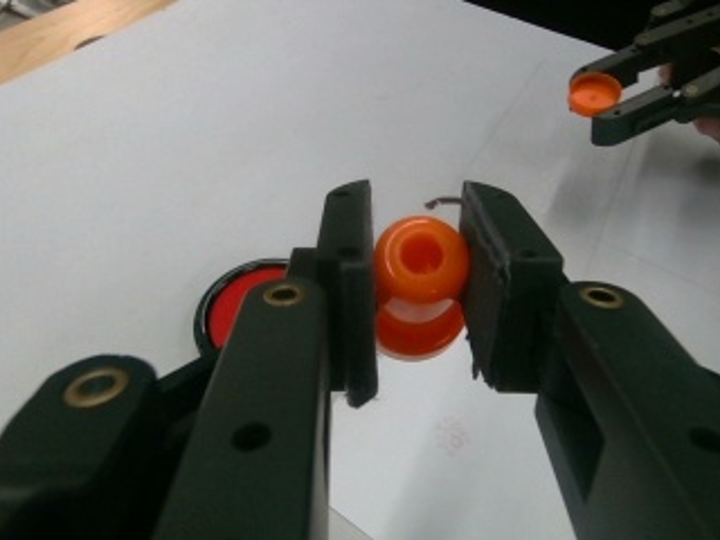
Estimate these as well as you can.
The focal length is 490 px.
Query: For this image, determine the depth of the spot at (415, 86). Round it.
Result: around 0.37 m
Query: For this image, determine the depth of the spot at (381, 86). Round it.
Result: around 0.37 m
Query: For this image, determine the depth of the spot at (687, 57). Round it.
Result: around 0.27 m
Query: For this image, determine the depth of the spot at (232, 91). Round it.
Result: around 0.35 m
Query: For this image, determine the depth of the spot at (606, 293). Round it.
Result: around 0.07 m
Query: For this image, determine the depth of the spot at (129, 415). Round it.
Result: around 0.05 m
